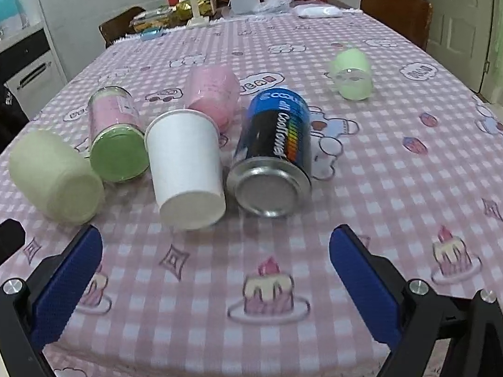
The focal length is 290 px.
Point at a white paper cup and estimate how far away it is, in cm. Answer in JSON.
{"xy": [186, 168], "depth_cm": 21.9}
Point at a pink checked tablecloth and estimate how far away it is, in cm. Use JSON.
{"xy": [378, 179], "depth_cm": 24.0}
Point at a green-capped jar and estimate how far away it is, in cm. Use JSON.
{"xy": [119, 135], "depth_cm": 27.3}
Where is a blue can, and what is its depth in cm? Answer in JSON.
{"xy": [274, 158], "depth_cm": 19.6}
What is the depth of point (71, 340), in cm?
16.2
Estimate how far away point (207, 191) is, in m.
0.208
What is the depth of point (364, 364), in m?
0.124
